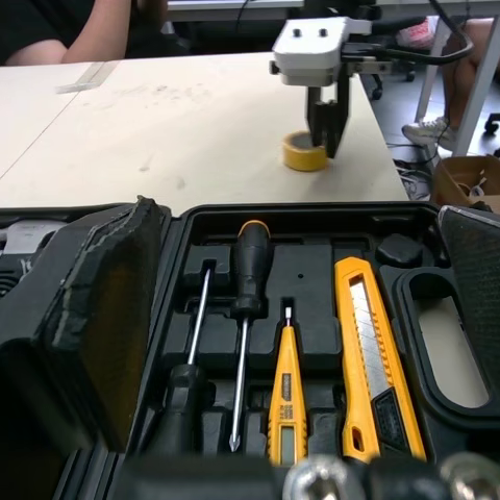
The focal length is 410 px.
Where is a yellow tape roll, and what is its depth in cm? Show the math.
Position in the image: (303, 156)
Edge pixels: (284, 153), (324, 150)
Apparent size = √((324 - 284)² + (153 - 150)²) = 40 px
True size ≈ 4.1 cm
Depth = focal length · true size / apparent size = 410 · 4.1 / 40 = 42.0 cm
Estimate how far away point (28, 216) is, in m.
0.331
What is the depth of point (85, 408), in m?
0.063
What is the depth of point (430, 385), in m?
0.192
